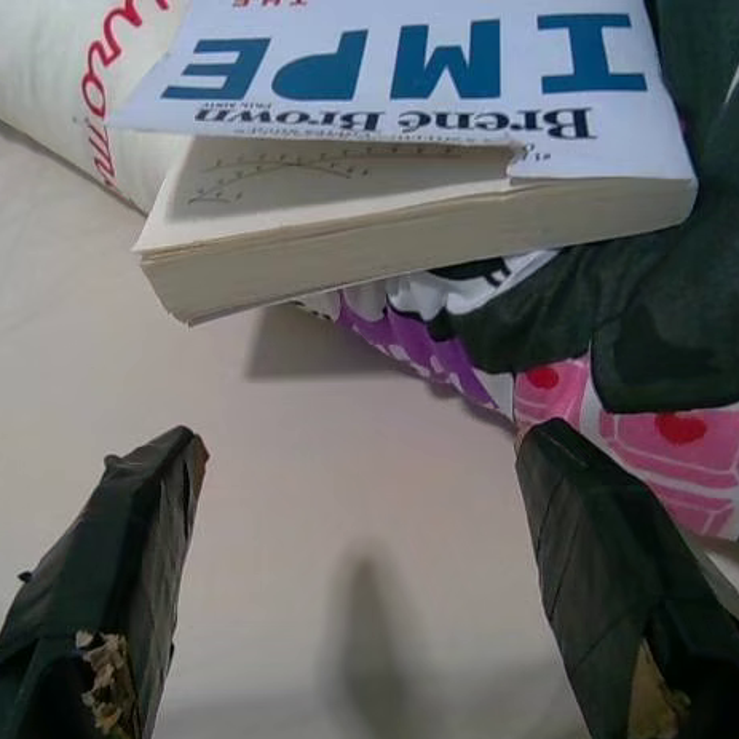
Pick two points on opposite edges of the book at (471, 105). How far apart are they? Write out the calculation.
Actual size ~ 13.9 cm
Opposite edges: (175, 166), (658, 68)
Apparent size = sqrt((658 - 175)**2 + (166 - 68)**2) = 493 px
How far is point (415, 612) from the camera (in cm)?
18.3
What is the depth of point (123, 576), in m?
0.070
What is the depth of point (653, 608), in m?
0.066
